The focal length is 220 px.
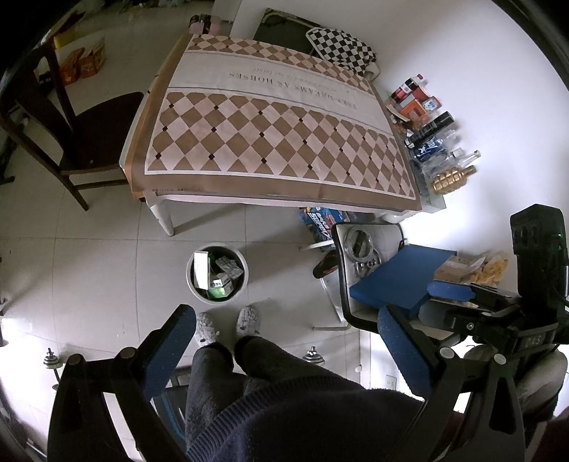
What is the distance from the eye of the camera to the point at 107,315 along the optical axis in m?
0.789

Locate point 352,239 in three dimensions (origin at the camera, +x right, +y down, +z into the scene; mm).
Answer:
(287, 36, 899)

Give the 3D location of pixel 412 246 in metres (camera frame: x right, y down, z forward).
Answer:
(0.634, 0.069, 0.967)

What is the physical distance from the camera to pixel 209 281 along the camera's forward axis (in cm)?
79.2

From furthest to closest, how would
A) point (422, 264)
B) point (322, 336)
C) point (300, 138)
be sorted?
point (322, 336) → point (422, 264) → point (300, 138)

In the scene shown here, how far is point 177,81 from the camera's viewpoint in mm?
472

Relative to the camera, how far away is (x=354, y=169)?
0.603 m

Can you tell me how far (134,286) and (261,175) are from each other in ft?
2.965

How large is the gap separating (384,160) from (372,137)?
3.81 inches

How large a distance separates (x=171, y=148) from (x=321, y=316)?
1.167 m

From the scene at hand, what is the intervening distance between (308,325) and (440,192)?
986mm

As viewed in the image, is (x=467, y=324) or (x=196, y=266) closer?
(x=467, y=324)

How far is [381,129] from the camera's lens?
29.32 inches

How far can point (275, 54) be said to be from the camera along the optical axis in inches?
26.14

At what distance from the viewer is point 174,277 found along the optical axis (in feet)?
3.263

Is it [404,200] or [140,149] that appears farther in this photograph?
[404,200]

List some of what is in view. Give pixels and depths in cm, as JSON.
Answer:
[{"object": "green box", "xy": [219, 290], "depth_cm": 80.1}, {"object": "white carton", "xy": [200, 268], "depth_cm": 79.6}, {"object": "blue box", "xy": [395, 280], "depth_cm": 75.8}, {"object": "checked tablecloth", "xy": [277, 140], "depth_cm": 52.7}, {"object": "blister pack", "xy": [230, 265], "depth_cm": 88.9}, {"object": "table leg", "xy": [164, 220], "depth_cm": 77.9}]

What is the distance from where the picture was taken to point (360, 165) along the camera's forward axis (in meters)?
0.619
